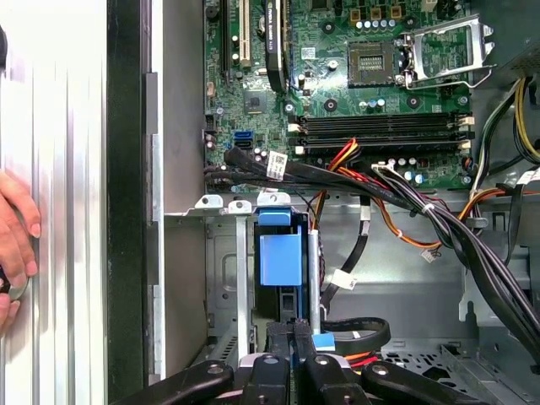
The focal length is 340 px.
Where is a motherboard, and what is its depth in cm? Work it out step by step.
Position in the image: (306, 75)
Opposite edges: (205, 94), (468, 94)
Size in pixels = 468 - 205 = 263 px
Actual size ~ 24.1 cm
Distance from the camera = focal length * actual size / size in pixels = 340 * 24.1 / 263 = 31.2 cm
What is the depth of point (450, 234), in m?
0.231
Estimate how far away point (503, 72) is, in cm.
27.4
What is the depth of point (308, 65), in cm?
31.4
